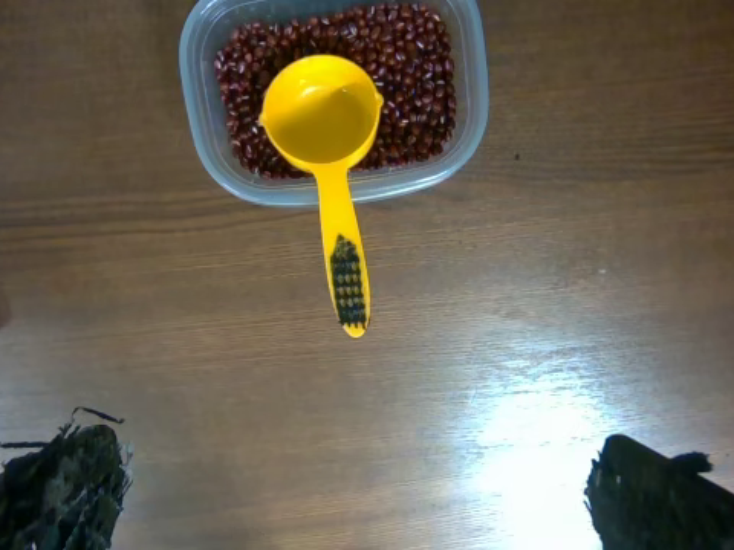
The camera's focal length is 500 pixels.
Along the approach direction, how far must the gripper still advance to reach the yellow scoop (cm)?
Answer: 22.1
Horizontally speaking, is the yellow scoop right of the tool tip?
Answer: nope
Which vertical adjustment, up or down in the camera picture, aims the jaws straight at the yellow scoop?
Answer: up
